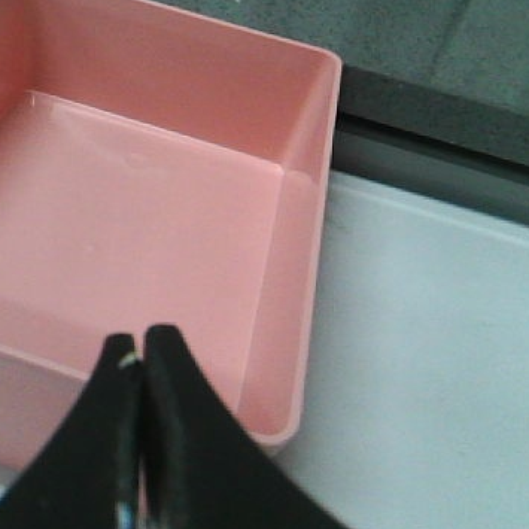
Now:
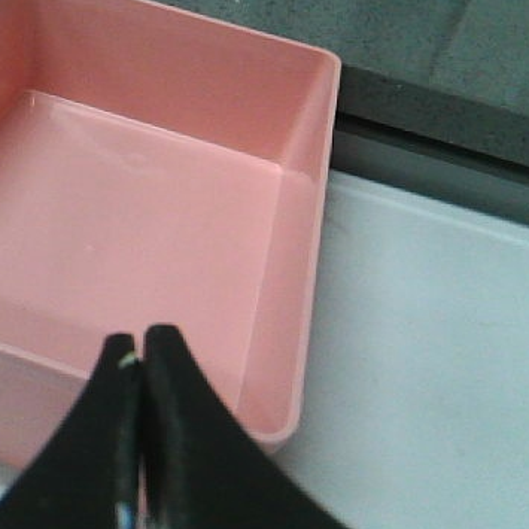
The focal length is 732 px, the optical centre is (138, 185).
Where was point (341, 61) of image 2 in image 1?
[342, 62]
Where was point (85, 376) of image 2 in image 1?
[85, 377]
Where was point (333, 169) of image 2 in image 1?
[333, 169]
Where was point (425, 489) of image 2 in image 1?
[426, 491]
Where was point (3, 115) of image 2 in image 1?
[3, 115]
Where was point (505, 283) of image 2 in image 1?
[507, 284]
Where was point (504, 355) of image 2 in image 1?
[505, 356]
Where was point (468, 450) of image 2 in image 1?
[470, 452]
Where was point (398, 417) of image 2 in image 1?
[399, 419]
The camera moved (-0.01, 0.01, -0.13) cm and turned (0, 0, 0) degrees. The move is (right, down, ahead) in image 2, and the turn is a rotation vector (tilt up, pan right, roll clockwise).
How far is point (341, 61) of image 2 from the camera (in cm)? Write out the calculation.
In image 1: (342, 62)
Lens distortion: small
Without the rotation = (342, 62) rotated by (0, 0, 0) degrees = (342, 62)
Parallax in x = 342 − 341 = 1 px, too small to triangulate
Depth ≈ 52.6 cm
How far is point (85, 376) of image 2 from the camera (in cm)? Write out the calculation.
In image 1: (85, 377)
Lens distortion: small
Without the rotation = (85, 377) rotated by (0, 0, 0) degrees = (85, 377)
Parallax in y = 377 − 376 = 1 px, too small to triangulate
Depth ≈ 28.2 cm
